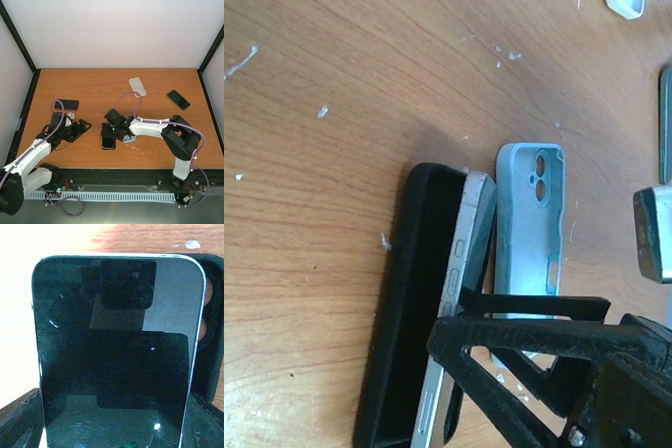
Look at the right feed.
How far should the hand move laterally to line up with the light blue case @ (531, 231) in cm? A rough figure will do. 9 centimetres to the right.
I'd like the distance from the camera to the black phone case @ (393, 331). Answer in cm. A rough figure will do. 20 centimetres.
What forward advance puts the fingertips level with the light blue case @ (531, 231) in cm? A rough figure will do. 21 centimetres.
